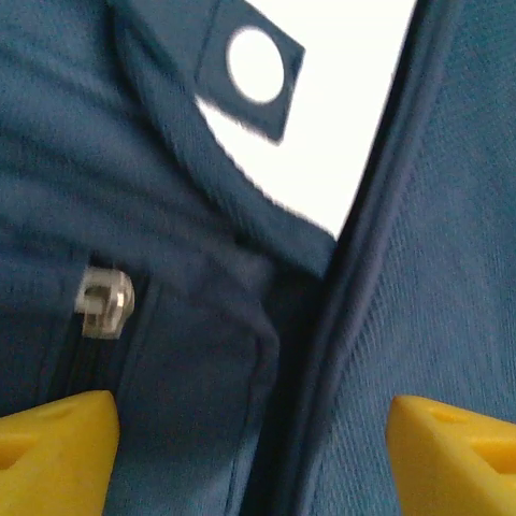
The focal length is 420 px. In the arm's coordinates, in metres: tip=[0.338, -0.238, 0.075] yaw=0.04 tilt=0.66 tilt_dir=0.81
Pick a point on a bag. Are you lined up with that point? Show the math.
Bag: at (98, 249)
Going straight down, the gripper lands at: (226, 399)
Gap right in the image ≈ -0.031 m
Gap up in the image ≈ 0.037 m
Image right, in the arm's axes = (cos(yaw), sin(yaw)) = (cos(0.04), sin(0.04)) = (0.999, 0.040)
Image up, in the arm's axes = (-sin(yaw), cos(yaw)) = (-0.040, 0.999)
Move = gap right × image right + gap up × image up = -0.031 × (0.999, 0.040) + 0.037 × (-0.040, 0.999) = (-0.032, 0.036) m
New position = tip + move = (0.338, -0.238) + (-0.032, 0.036) = (0.306, -0.202) m
Length of the move = √((-0.032)² + 0.036²) = 0.048 m
Lined up (within 0.02 m)? 0.048 ≥ 0.02, so no
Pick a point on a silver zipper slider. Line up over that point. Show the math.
Silver zipper slider: at (105, 300)
Going straight down, the gripper lands at: (226, 399)
Gap right in the image ≈ -0.029 m
Gap up in the image ≈ 0.026 m
Image right, in the arm's axes = (cos(yaw), sin(yaw)) = (cos(0.04), sin(0.04)) = (0.999, 0.040)
Image up, in the arm's axes = (-sin(yaw), cos(yaw)) = (-0.040, 0.999)
Move = gap right × image right + gap up × image up = -0.029 × (0.999, 0.040) + 0.026 × (-0.040, 0.999) = (-0.030, 0.025) m
New position = tip + move = (0.338, -0.238) + (-0.030, 0.025) = (0.308, -0.213) m
Length of the move = √((-0.030)² + 0.025²) = 0.039 m
Already lined up (within 0.02 m)? 0.039 ≥ 0.02, so no
